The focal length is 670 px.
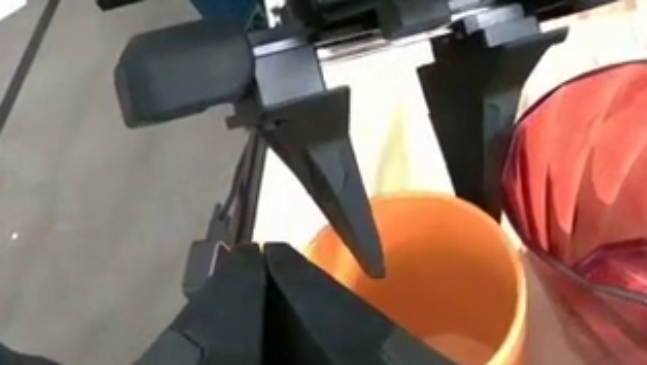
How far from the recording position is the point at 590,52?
0.58 m

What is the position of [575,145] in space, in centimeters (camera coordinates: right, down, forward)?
(9.1, -1.4, 26.5)

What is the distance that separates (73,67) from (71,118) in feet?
0.95

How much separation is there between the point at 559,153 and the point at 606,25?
379 mm

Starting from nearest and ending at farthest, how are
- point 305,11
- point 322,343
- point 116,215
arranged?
point 322,343
point 305,11
point 116,215

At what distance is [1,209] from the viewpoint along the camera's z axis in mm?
2104

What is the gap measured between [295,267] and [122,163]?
204.6cm

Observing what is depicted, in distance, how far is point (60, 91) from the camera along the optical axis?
2373 millimetres

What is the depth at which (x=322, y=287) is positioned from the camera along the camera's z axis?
8.8cm

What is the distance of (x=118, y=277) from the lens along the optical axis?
70.28 inches

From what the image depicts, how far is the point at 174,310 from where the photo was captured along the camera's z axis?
167.2 centimetres

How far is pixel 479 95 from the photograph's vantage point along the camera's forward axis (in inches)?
8.88

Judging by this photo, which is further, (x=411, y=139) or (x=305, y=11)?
(x=411, y=139)

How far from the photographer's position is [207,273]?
0.51 m

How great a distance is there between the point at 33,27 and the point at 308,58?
9.402 feet

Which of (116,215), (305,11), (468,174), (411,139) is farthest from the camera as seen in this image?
(116,215)

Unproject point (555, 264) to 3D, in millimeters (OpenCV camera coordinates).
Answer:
(71, 25, 226)

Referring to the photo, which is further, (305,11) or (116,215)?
(116,215)

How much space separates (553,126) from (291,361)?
19.5cm

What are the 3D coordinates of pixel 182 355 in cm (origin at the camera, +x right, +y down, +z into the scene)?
(-1.4, 1.7, 6.7)

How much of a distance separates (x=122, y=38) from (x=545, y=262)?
7.958 ft

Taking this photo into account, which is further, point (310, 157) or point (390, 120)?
point (390, 120)

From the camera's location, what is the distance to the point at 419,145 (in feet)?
1.92
